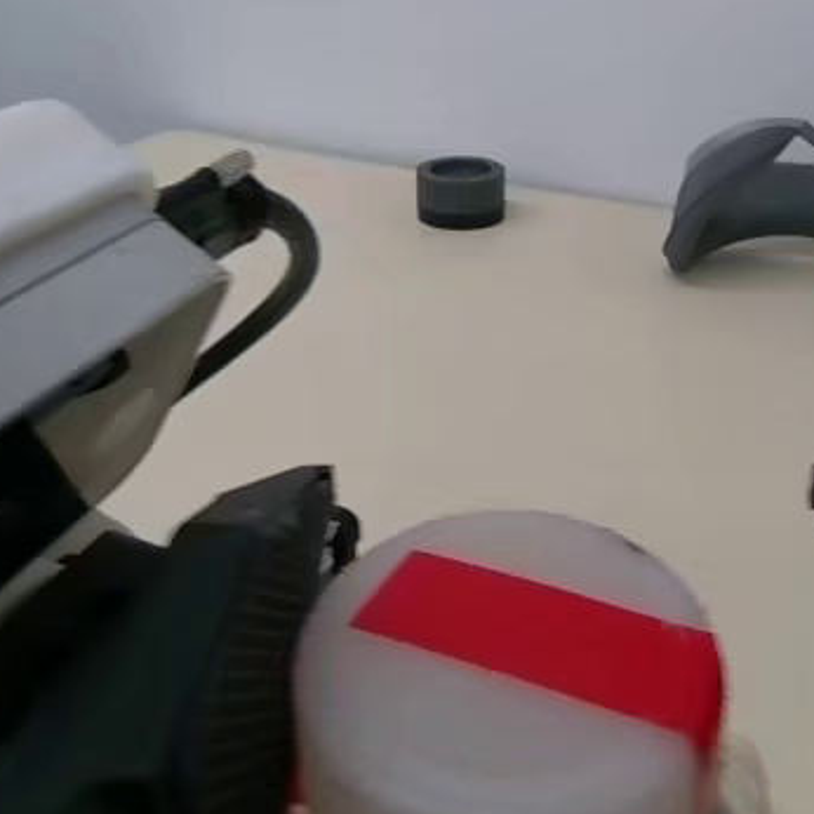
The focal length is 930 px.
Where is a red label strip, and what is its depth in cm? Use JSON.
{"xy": [619, 659], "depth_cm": 8.2}
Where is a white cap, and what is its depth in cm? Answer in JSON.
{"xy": [509, 784], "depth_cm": 7.3}
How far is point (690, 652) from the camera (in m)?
0.083
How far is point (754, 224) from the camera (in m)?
0.548
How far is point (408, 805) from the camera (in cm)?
7.3
